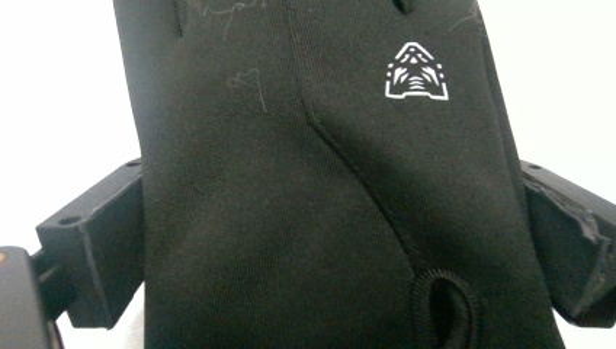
From the lens, the spot at 159,76 is about 6.5 cm away.
The range from the camera to the black glove located at 327,181 is 6.1 cm.
From where the picture was taken, the spot at 176,95 is about 6.4 cm away.
The spot at 487,278 sits 5.8 cm from the camera.
Seen from the camera, of the spot at 71,69 and the spot at 284,198 the further one is the spot at 71,69.
From the black glove located at 327,181 to the spot at 150,128 it is 3.8 cm.
The depth gap between the spot at 150,128 and the farther spot at 89,99 is 4.6 cm.
